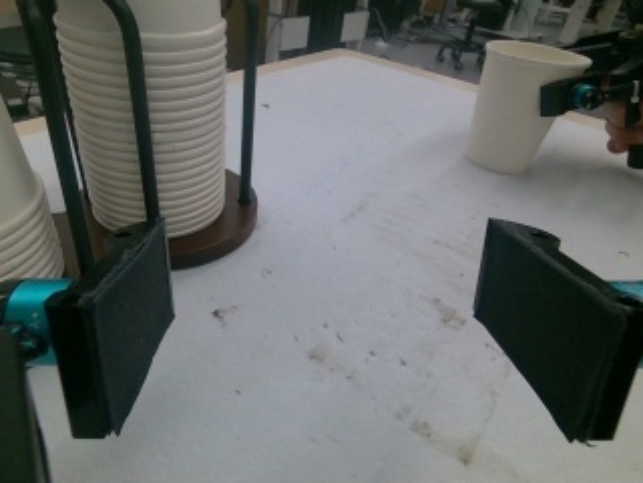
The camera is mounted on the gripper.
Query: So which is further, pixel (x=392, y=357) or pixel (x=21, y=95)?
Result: pixel (x=21, y=95)
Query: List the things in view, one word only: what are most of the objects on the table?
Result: Cups
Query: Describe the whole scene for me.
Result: Two black gripper jaws with teal fittings are open over a stained white tabletop. Stacks of white cups sit on the left, one of them in a holder with dark rods and a round brown base. At the upper right, a single white cup is by another black gripper, with a hand and a cluttered room behind.
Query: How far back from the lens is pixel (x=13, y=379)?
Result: 5.5 centimetres
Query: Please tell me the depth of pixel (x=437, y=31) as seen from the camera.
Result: 415.0 centimetres
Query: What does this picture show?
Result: An open black gripper over a white table, with stacked white cups on the left and a single white cup near another gripper at the upper right.
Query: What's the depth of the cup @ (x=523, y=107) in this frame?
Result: 34.2 centimetres
